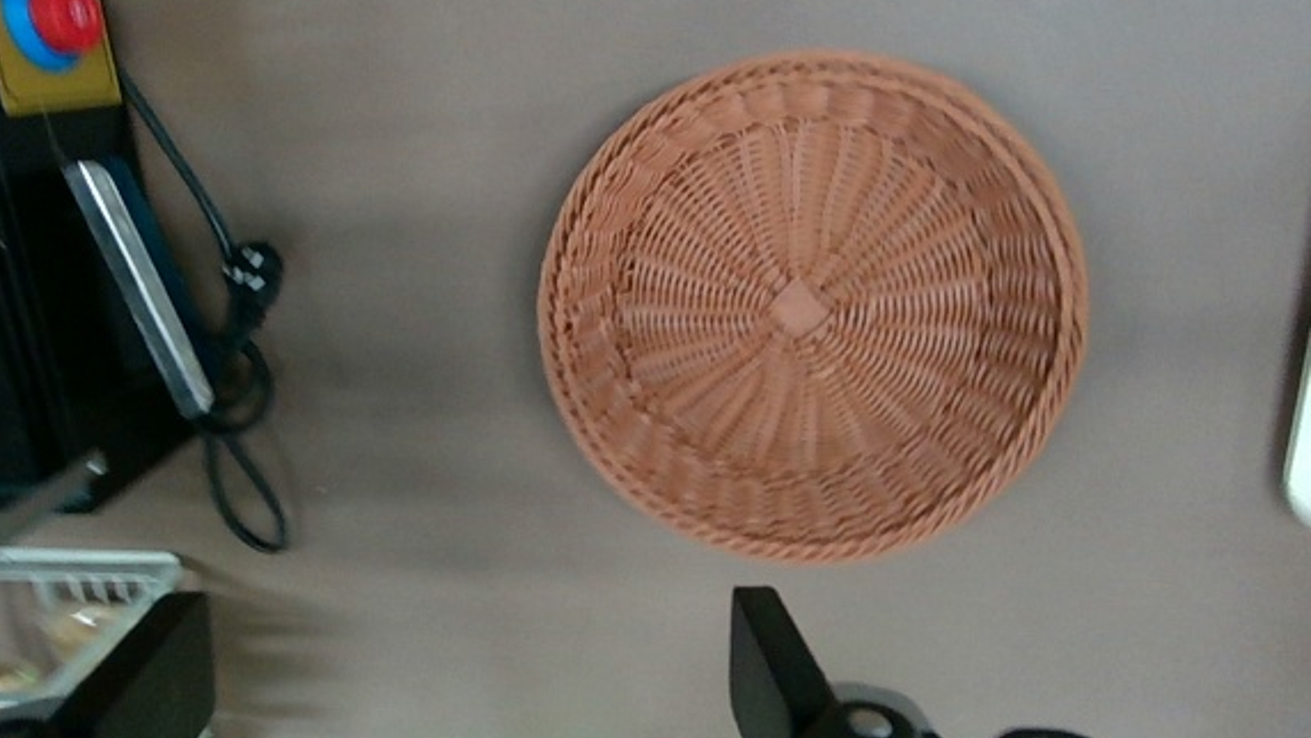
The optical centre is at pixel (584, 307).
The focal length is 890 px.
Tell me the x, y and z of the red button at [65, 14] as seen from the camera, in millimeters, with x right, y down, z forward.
(-279, -158, 476)
